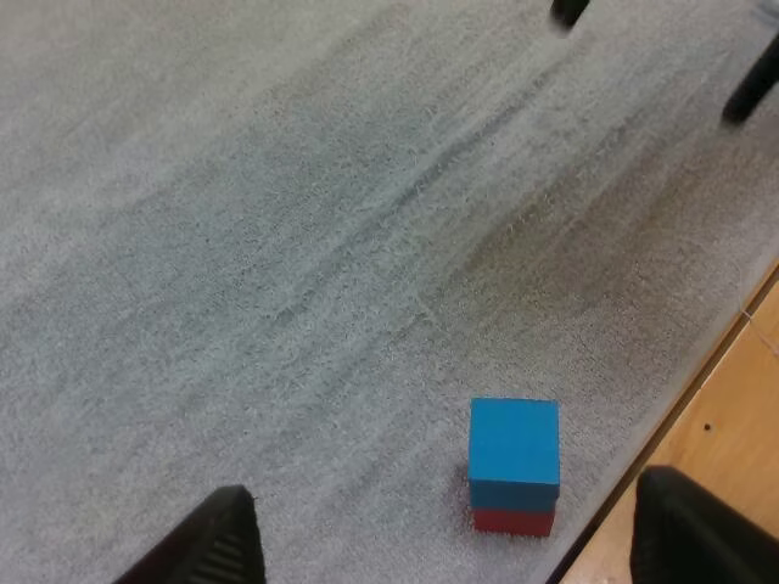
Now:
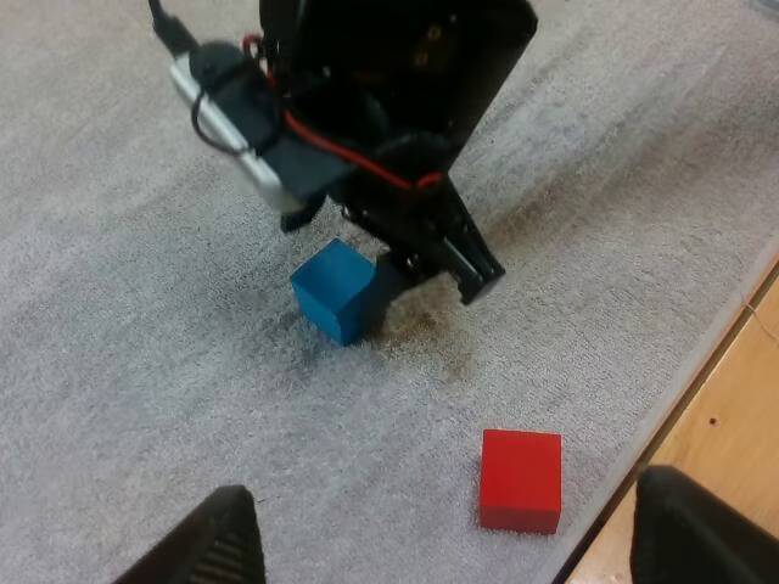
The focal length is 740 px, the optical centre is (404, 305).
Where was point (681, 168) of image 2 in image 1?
[680, 174]
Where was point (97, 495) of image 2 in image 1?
[91, 490]
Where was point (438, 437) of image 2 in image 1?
[433, 438]
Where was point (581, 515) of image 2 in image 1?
[574, 518]
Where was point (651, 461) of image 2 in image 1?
[648, 463]
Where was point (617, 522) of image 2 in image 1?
[611, 526]
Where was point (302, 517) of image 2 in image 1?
[296, 515]
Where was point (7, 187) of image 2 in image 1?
[6, 179]
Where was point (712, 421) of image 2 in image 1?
[707, 427]
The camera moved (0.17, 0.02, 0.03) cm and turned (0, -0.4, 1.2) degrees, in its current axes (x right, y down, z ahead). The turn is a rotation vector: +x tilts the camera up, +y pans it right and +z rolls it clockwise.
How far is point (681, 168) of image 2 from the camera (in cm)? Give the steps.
In image 1: (680, 174)
Lens distortion: small
Without the rotation = (680, 174) rotated by (0, 0.4, -1.2) degrees = (683, 168)
Shift in x = 683 - 681 = 2 px, too small to triangulate
Depth ≈ 50.2 cm
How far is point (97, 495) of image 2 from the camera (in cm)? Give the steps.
In image 1: (91, 490)
Lens distortion: small
Without the rotation = (91, 490) rotated by (0, 0.4, -1.2) degrees = (101, 496)
Shift in x = 101 - 97 = 4 px, too small to triangulate
Depth ≈ 41.1 cm
